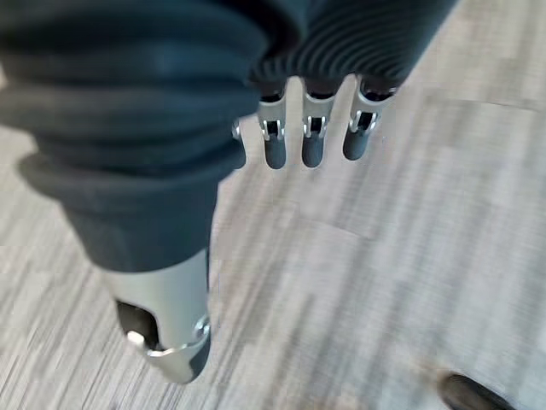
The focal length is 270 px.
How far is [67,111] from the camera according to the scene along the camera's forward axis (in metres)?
0.040

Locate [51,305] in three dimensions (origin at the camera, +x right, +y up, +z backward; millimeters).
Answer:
(-857, -351, -1104)

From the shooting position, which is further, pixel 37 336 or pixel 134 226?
pixel 37 336

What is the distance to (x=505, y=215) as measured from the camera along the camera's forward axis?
1.765 ft

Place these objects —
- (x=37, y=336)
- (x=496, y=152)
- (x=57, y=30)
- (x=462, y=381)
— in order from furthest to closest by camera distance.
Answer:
(x=37, y=336) → (x=496, y=152) → (x=462, y=381) → (x=57, y=30)

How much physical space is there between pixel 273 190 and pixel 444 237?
1.401 feet

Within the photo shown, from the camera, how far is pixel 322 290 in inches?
25.12

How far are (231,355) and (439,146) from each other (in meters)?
0.707

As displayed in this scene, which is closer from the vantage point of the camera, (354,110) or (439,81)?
(354,110)

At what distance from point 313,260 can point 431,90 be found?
513 mm

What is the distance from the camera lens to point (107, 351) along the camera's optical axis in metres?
0.873

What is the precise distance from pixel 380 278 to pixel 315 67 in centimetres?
60.3

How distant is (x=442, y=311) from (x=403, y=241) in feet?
0.500

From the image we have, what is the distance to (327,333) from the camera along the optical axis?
1.987 feet

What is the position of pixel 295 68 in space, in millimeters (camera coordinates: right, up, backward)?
(9, 39, -70)

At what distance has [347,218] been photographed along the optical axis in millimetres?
664

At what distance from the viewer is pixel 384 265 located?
599mm

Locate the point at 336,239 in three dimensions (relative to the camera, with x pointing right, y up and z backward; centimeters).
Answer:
(18.4, -5.0, -66.0)

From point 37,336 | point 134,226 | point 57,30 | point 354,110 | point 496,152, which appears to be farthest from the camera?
point 37,336

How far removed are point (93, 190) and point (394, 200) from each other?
2.219 feet

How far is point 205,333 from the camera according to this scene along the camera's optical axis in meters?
0.087

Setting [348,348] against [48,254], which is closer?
[348,348]

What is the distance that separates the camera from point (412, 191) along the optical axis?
0.620m
